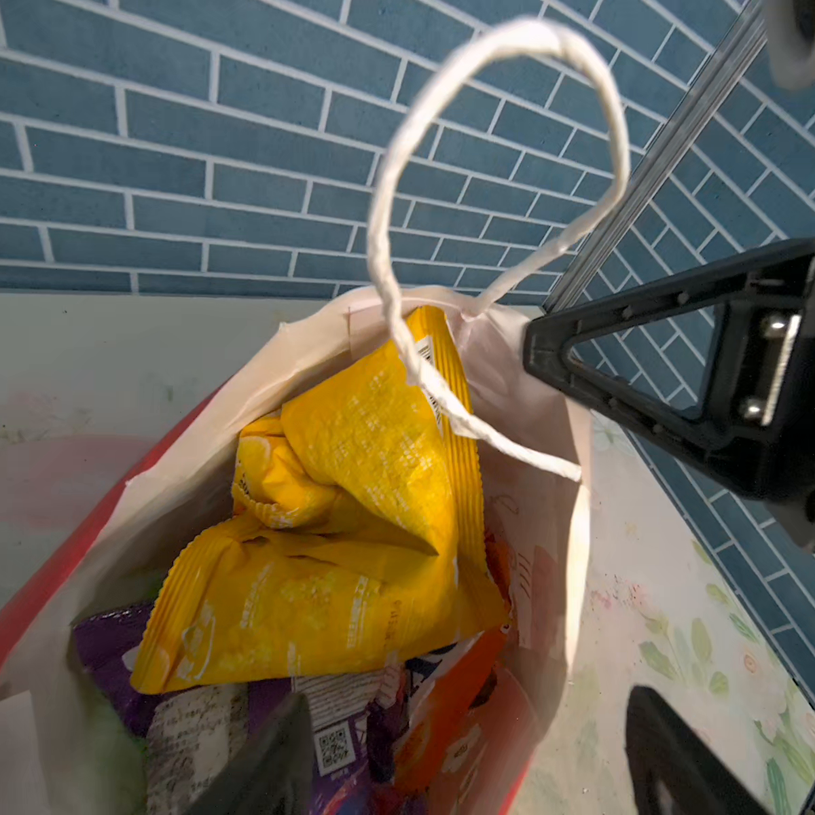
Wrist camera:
Is the yellow packet at pixel x=360, y=589 less than 40 millimeters from the gripper's fingertips? True or false? false
